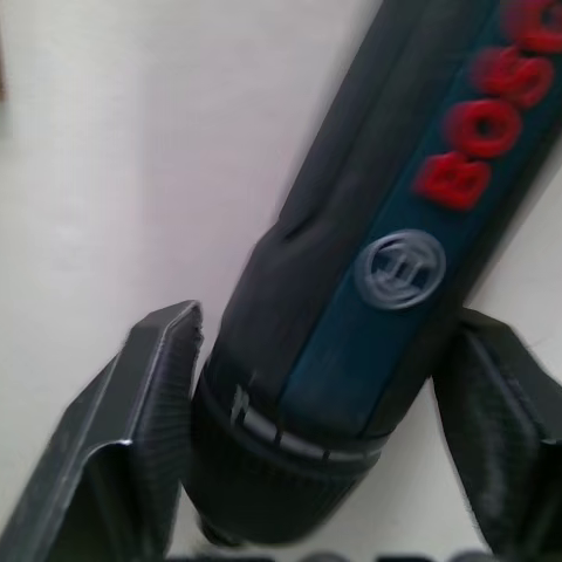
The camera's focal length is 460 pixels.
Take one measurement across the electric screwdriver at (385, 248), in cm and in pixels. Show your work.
Real span ≈ 3.1 cm
Edges: (289, 195), (466, 293)
Apparent span = sqrt((466 - 289)^2 + (293 - 195)^2) = 202 px
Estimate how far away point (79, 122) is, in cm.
9.4
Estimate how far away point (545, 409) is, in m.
0.063
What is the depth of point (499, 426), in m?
0.068
